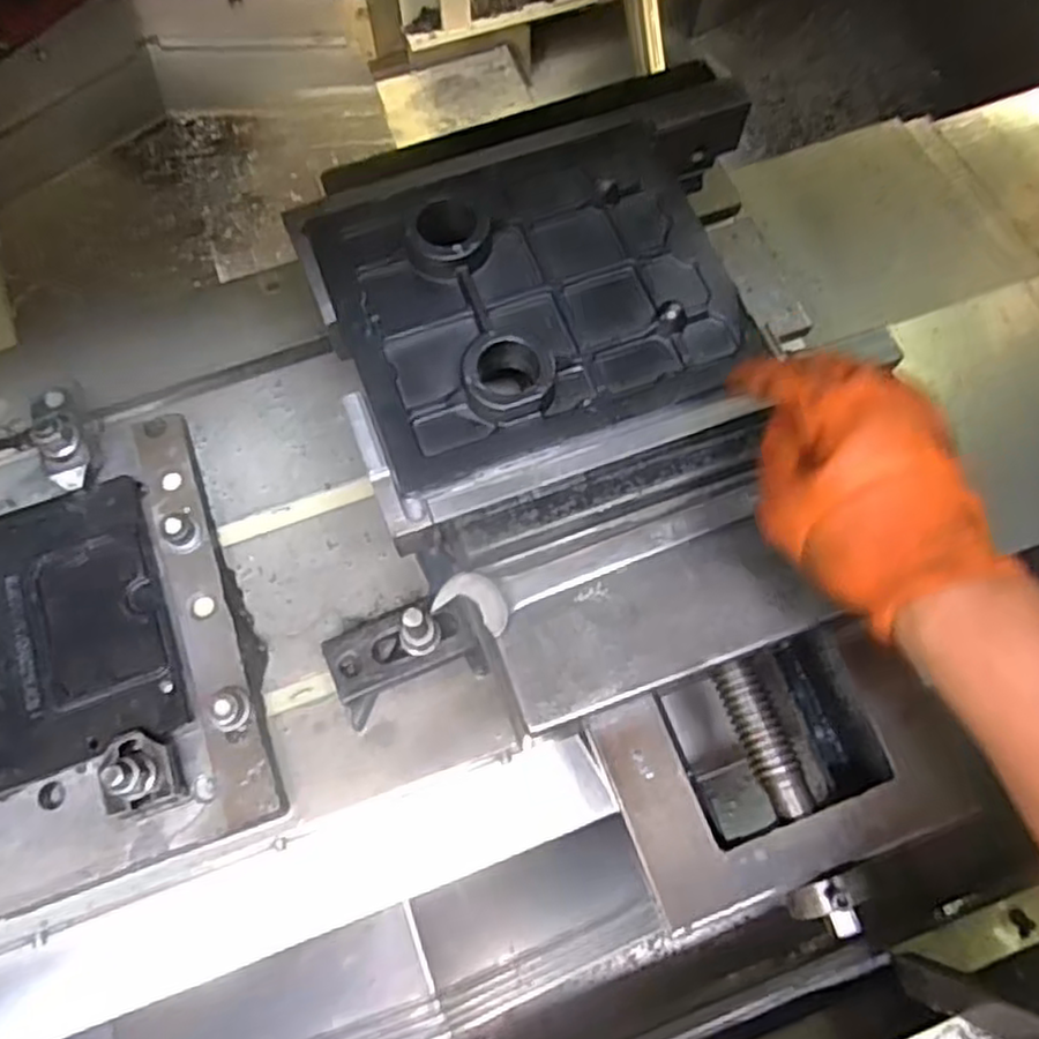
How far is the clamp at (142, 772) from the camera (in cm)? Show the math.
Edge pixels: (99, 783), (179, 759)
True span ~ 5.8 cm
Span in the image = sqrt((179 - 99)**2 + (783 - 759)**2) = 84 px
Focal length ~ 840 px
Distance from the camera = focal length * true span / span in the image = 840 * 5.8 / 84 = 58.0 cm
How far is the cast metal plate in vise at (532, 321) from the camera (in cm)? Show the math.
Edge pixels: (358, 378), (717, 253)
True span ~ 24.6 cm
Span in the image = sqrt((717 - 358)**2 + (378 - 253)**2) = 380 px
Distance from the camera = focal length * true span / span in the image = 840 * 24.6 / 380 = 54.4 cm
